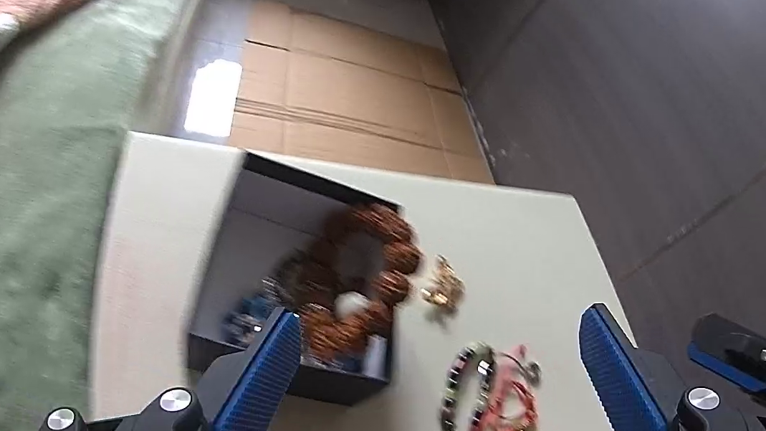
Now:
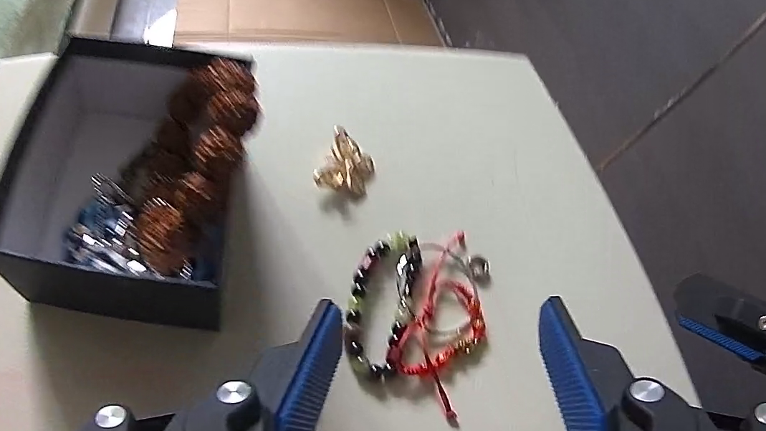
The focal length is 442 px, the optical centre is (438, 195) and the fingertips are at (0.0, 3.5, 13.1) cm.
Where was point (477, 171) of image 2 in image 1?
[536, 297]
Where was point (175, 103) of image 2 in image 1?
[331, 227]
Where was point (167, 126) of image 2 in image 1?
[320, 243]
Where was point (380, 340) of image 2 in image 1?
[464, 420]
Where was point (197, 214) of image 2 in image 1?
[375, 329]
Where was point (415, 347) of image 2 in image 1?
[488, 427]
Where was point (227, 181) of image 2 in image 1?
[393, 307]
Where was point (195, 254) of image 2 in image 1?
[363, 354]
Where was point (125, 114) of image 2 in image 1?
[272, 220]
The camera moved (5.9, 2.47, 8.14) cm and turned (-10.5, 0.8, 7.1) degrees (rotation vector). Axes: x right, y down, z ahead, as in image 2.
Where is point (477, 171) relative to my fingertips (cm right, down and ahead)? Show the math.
In image 1: (536, 297)
Lens distortion: too large to triangulate
Depth by eye ≈ 29.9 cm
Right of the camera = (x - centre x) * depth / focal length = (477 - 438) * 29.9 / 442 = 2.6 cm
Down from the camera = (y - centre y) * depth / focal length = (171 - 195) * 29.9 / 442 = -1.6 cm
From the fingertips = (right, down, depth) - fingertips = (2.6, -1.6, 29.9) - (0.0, 3.5, 13.1) = (2.6, -5.1, 16.8) cm
Between the fingers? no
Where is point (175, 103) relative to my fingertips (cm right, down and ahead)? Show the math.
In image 1: (331, 227)
Lens distortion: too large to triangulate
Depth by eye ≈ 18.9 cm
Right of the camera ≈ -13.1 cm
Down from the camera ≈ -4.6 cm
From the fingertips = (right, down, depth) - fingertips = (-13.1, -4.6, 18.9) - (0.0, 3.5, 13.1) = (-13.1, -8.1, 5.8) cm
Between the fingers? no
